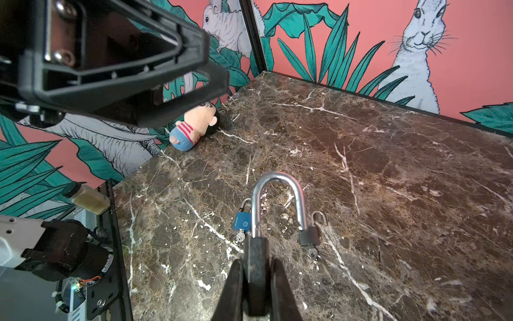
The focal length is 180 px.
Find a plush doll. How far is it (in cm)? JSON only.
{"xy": [200, 123], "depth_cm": 55.3}
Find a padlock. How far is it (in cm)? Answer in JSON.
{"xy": [257, 303], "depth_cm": 7.2}
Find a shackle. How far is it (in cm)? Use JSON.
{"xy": [255, 209], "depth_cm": 9.1}
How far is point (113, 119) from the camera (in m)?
0.12
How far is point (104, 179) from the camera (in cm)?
63.5
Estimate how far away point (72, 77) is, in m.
0.09
